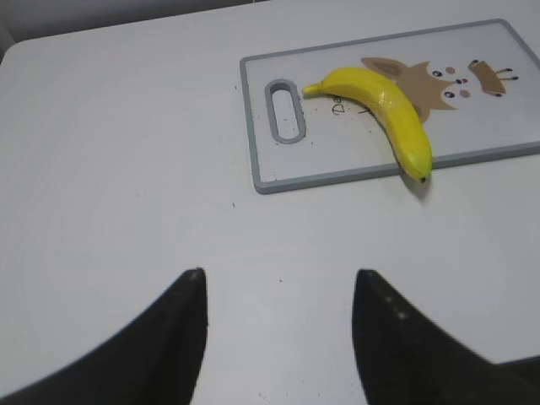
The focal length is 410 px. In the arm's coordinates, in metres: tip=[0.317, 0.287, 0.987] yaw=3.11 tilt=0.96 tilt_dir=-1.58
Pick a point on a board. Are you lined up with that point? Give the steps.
Board: pixel (337, 177)
Spot straight below the gripper: below the picture
Offset right in the picture ≈ 0.058 m
Offset up in the picture ≈ 0.215 m
Picture right, in the arm's axes = (cos(yaw), sin(yaw)) = (cos(3.11), sin(3.11)) = (-1.000, 0.032)
Picture up, in the arm's axes = (-sin(yaw), cos(yaw)) = (-0.032, -1.000)
Move = offset right * picture right + offset up * picture up = 0.058 * (-1.000, 0.032) + 0.215 * (-0.032, -1.000) = (-0.065, -0.213) m
Goal = tip + move = (0.317, 0.287) + (-0.065, -0.213) = (0.252, 0.074) m
Length of the move = sqrt((-0.065)^2 + (-0.213)^2) = 0.223 m
Lined up (within 0.02 m)? 0.223 >= 0.02, so no
